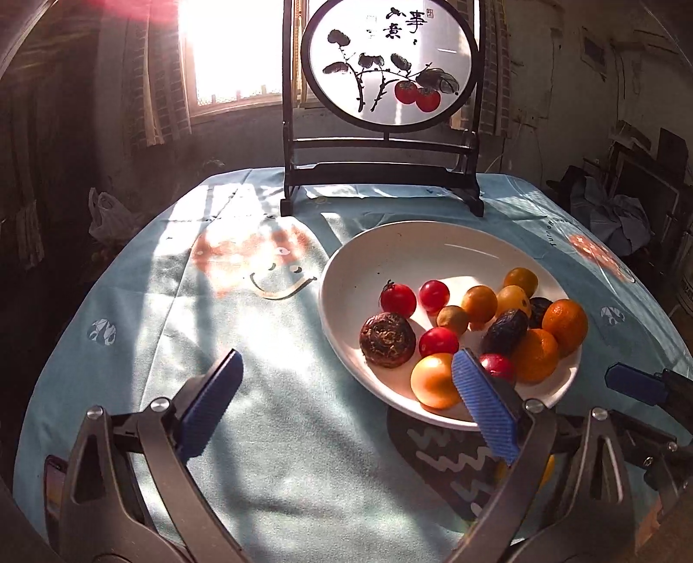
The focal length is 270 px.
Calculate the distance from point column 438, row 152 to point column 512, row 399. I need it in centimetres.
116.7 cm.
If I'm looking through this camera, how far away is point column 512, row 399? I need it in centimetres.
7.0 cm.
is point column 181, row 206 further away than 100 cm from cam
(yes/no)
No.
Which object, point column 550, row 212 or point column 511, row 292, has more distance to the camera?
Point column 550, row 212.
